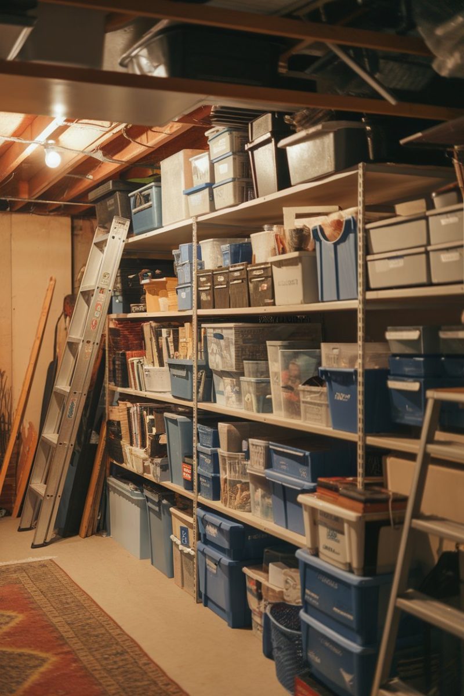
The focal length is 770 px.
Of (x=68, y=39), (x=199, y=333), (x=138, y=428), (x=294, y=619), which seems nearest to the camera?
(x=68, y=39)

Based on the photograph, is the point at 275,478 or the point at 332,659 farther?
the point at 275,478

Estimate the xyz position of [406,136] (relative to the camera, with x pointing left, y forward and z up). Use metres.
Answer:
(-0.73, 3.21, 0.89)

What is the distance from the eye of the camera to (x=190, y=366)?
485cm

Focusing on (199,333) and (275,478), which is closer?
(275,478)

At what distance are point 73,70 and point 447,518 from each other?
6.90 ft

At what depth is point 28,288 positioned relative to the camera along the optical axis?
7.16 m

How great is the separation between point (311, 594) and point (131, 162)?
335 centimetres

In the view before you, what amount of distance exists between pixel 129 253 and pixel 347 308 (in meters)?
3.19

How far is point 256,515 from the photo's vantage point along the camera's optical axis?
4.12m

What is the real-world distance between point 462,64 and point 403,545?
1.67 m

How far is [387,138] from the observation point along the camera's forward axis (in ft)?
10.3

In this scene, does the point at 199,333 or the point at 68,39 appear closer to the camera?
the point at 68,39

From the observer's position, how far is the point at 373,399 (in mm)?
3180

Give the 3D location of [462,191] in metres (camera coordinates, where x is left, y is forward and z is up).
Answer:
(-0.85, 2.85, 0.58)

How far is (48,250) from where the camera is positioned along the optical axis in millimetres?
7262

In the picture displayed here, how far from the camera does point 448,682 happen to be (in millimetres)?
2973

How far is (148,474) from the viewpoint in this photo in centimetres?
546

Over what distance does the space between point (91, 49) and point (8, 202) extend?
15.0 feet

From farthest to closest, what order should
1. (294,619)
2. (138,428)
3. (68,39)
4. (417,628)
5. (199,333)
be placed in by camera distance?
(138,428) → (199,333) → (294,619) → (417,628) → (68,39)

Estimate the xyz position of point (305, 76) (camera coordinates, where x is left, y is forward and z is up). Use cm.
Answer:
(-30, 313, 111)

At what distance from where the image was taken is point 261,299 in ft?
13.1

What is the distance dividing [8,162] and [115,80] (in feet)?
10.8
